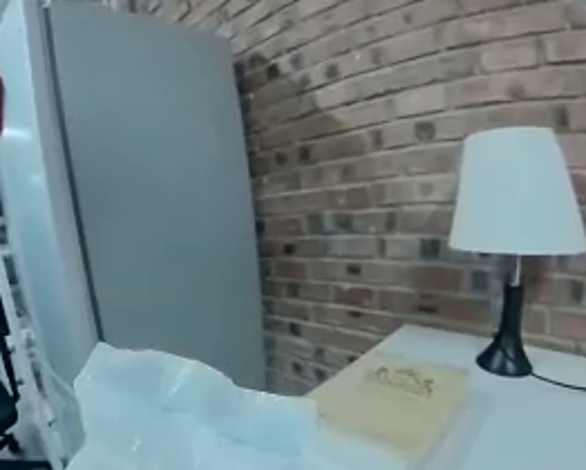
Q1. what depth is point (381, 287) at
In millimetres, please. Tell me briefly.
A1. It's 831 mm away.

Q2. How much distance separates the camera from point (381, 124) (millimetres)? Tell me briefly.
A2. About 791 mm from the camera.

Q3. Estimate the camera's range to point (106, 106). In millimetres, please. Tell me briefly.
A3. About 592 mm from the camera.

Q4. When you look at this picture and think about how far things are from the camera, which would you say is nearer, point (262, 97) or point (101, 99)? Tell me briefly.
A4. Point (101, 99) is in front.

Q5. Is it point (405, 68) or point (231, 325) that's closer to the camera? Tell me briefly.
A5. point (405, 68)

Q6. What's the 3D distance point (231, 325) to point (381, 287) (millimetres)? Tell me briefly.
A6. Somewhere around 378 mm.

